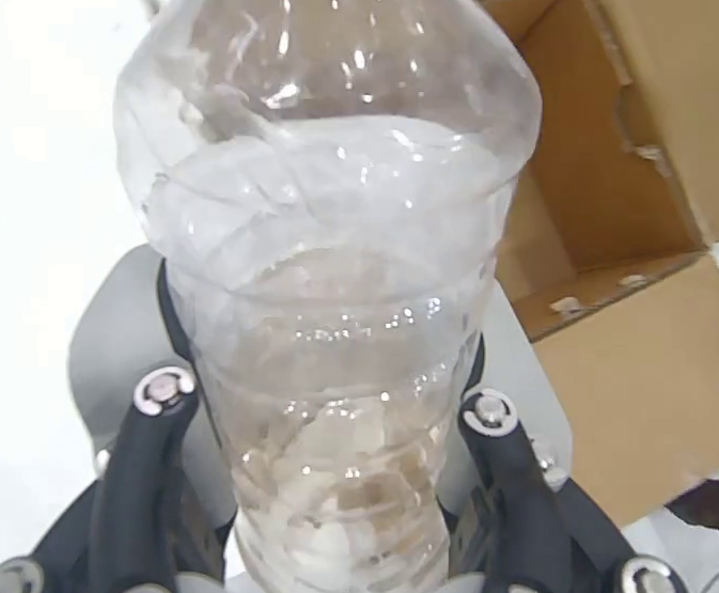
Tell me how far it is between pixel (503, 427) and pixel (536, 535).
A: 2.1 cm
B: 3.5 cm
Answer: A
Pixel (59, 452) to pixel (299, 292), how far?
A: 66.9 cm
B: 43.2 cm
C: 103.7 cm
Answer: B
Give the depth of pixel (59, 452) relative to the camera.
A: 116.4 cm
B: 41.3 cm
C: 69.4 cm
Answer: B
Let me know the depth of pixel (503, 427).
A: 9.1 cm
B: 19.6 cm
Answer: A
I want to know how far pixel (125, 586) is from the camera.
A: 10.5 cm
B: 6.4 cm
C: 2.4 cm
D: 3.9 cm
Answer: B
how far apart pixel (185, 32) and pixel (94, 398)
A: 6.9 cm
B: 30.2 cm
C: 14.4 cm
Answer: A
